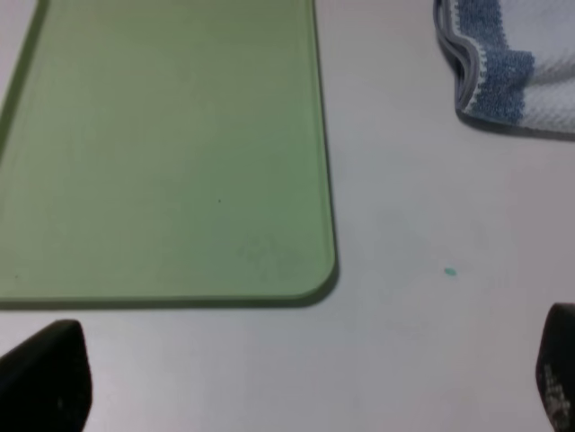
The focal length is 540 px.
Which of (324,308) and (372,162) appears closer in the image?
(324,308)

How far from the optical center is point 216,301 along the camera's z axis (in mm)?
379

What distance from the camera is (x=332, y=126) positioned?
1.554 feet

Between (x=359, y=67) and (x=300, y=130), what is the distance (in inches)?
3.91

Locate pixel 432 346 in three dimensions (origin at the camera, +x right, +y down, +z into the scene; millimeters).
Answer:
(98, 89, 370)

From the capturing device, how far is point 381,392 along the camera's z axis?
351 millimetres

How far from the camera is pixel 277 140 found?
1.510 feet

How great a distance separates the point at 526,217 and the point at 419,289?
4.46 inches

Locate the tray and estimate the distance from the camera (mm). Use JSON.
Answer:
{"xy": [163, 145], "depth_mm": 451}

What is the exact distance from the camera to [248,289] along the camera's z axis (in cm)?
38.4

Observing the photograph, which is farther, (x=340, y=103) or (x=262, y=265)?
(x=340, y=103)

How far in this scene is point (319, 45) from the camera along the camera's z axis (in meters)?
0.530

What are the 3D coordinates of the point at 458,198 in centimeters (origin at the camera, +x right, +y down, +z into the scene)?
(13.8, -1.3, 43.9)

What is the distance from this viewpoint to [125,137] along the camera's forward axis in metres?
0.453

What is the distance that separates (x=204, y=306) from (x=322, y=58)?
0.887 feet

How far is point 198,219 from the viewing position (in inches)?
16.29

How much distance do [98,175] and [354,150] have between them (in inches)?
8.19

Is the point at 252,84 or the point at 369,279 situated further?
the point at 252,84
